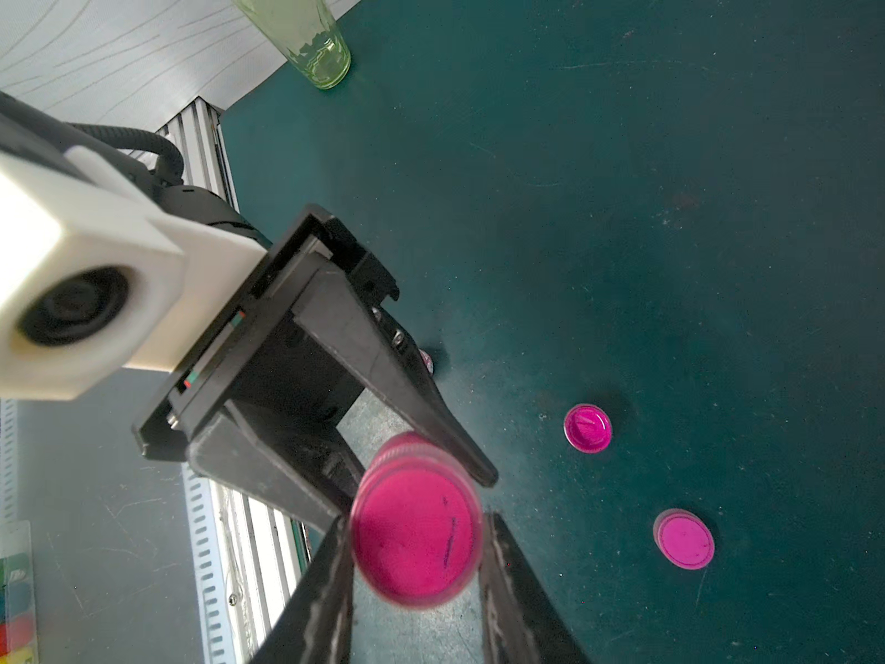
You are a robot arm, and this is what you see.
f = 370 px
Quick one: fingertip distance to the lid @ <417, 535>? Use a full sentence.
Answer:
Distance from the claw tips to the lid @ <417, 535> is estimated at 0.9 centimetres.
